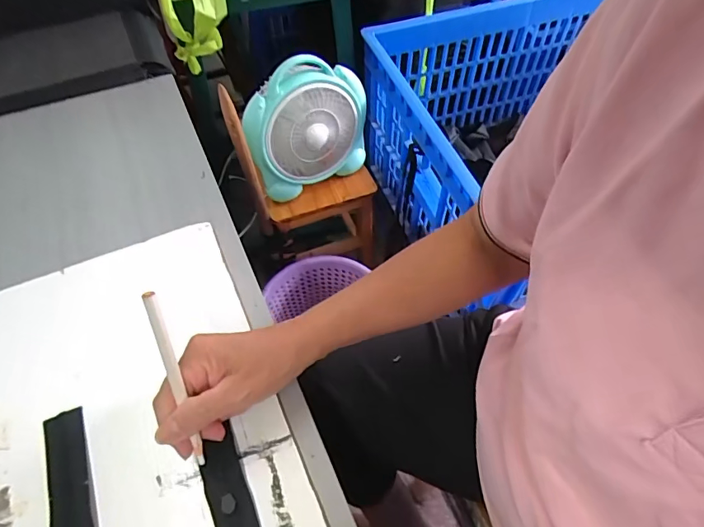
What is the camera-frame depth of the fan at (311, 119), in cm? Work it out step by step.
Opposite edges: (295, 55), (295, 198)
Physical size parallel to the image plane ~ 26.8 cm
Apparent size = 198 - 55 = 143 px
Focal length ~ 470 px
Depth = focal length * physical size / apparent size = 470 * 26.8 / 143 = 88.1 cm
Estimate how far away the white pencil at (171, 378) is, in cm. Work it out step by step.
Opposite edges: (147, 291), (203, 465)
Physical size parallel to the image plane ~ 13.1 cm
Apparent size = sqrt((203 - 147)**2 + (465 - 291)**2) = 183 px
Depth = focal length * physical size / apparent size = 470 * 13.1 / 183 = 33.6 cm
